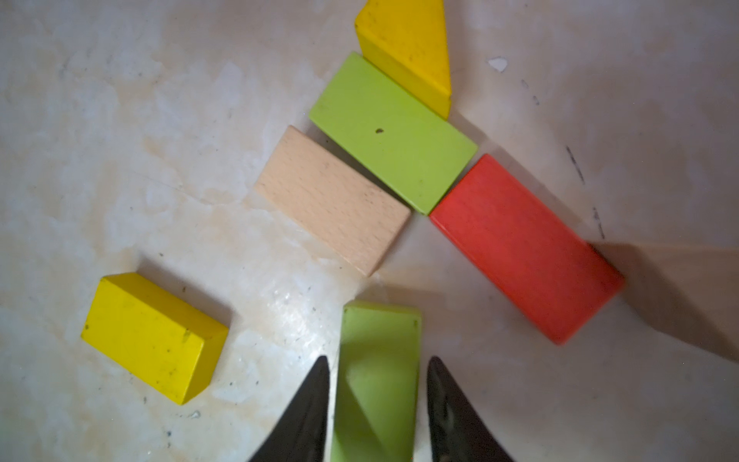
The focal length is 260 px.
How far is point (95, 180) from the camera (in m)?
0.141
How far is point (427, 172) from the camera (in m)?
0.095
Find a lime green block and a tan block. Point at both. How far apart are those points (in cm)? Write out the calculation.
Lime green block: at (392, 132), depth ≈ 9.8 cm
Tan block: at (332, 200), depth ≈ 10.2 cm
Difference across the image ≈ 3.3 cm
Depth difference = 10.2 − 9.8 = 0.4 cm
Total distance = √(difference across the image² + depth difference²) = √(3.3² + 0.4²) = 3.3 cm
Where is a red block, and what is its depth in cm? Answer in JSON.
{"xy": [524, 244], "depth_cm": 8.9}
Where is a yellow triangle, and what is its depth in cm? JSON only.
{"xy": [407, 51], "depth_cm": 8.3}
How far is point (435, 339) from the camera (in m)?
0.107
